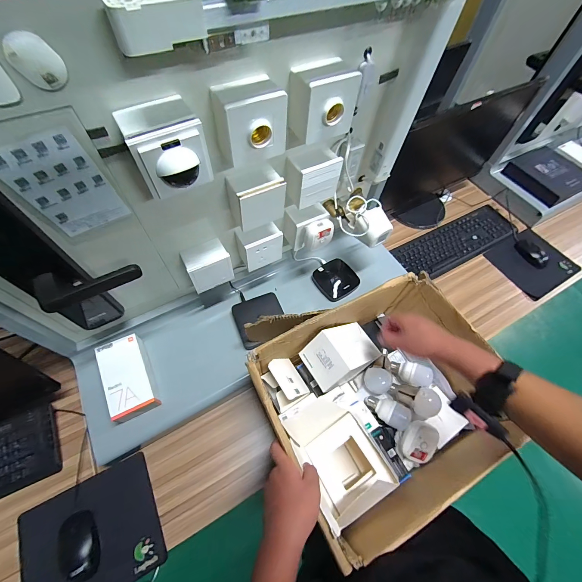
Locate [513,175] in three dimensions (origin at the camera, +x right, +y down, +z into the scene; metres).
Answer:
(0.789, -0.410, 1.019)

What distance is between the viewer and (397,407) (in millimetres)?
597

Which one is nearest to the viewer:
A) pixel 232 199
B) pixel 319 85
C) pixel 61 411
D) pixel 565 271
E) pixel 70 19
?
pixel 70 19

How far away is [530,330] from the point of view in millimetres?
1785

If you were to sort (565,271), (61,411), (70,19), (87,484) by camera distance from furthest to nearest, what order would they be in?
(565,271) → (61,411) → (87,484) → (70,19)

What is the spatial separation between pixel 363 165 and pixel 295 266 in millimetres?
301

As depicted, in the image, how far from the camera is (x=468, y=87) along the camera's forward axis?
1.087m

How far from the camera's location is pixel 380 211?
660mm

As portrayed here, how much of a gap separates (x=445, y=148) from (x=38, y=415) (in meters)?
1.495

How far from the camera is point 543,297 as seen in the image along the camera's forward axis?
2.846 feet

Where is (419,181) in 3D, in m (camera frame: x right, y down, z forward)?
(0.448, -0.383, 1.005)

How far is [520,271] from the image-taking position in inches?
36.49

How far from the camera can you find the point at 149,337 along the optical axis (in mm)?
653

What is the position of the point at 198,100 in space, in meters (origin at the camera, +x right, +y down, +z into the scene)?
(-0.120, -0.246, 0.372)

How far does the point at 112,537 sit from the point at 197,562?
0.927 metres

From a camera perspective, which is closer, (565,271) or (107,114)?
(107,114)

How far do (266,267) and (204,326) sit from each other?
222mm

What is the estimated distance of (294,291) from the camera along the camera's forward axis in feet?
2.539

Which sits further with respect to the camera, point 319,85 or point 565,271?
point 565,271

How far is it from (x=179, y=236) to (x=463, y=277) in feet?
2.788

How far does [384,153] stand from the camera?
0.583 m

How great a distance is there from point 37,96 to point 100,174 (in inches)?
4.06

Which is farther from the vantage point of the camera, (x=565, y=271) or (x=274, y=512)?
(x=565, y=271)
